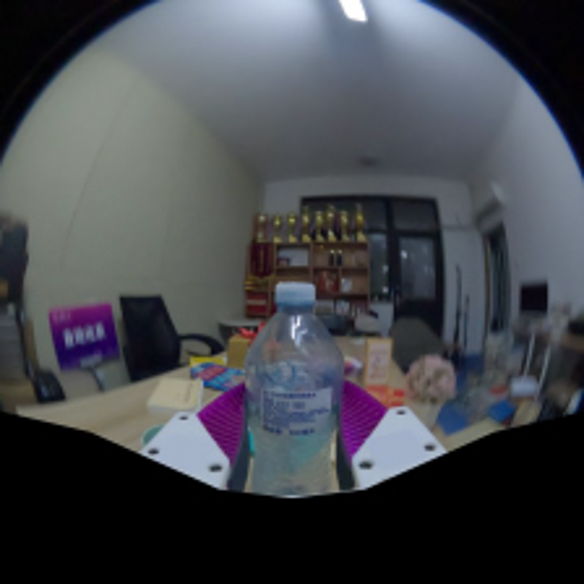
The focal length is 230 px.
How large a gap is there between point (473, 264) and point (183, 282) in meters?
4.228

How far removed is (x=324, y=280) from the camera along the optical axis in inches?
126.17

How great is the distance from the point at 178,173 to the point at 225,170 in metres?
0.957

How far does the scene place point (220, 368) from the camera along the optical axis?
737 mm

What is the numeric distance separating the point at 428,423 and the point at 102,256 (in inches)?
79.05

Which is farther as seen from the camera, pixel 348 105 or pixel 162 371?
pixel 348 105

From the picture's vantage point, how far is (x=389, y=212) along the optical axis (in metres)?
3.318

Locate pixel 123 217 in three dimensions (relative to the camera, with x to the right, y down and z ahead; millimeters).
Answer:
(-1382, -595, 1391)

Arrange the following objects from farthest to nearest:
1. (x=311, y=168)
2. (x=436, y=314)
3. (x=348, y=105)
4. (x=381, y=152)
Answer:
(x=311, y=168), (x=436, y=314), (x=381, y=152), (x=348, y=105)

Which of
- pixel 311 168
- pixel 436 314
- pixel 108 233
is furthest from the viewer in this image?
pixel 311 168

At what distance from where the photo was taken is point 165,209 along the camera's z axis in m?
1.859

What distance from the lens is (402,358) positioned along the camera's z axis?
2.134 meters

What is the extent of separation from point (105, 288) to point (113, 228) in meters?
0.471

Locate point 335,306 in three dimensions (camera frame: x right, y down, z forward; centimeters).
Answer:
(58.2, 21.8, 315.7)

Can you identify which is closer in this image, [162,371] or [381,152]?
[162,371]

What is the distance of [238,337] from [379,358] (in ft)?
1.704

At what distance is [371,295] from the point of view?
335.3 centimetres

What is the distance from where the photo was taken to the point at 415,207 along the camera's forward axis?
125.91 inches

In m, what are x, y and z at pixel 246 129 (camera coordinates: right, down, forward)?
(-0.611, -2.099, 2.357)

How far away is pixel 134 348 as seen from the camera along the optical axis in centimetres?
118.6

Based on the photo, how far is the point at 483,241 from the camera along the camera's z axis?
107.53 inches

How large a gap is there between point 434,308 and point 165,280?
364.4 centimetres

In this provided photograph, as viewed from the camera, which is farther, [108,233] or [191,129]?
[191,129]
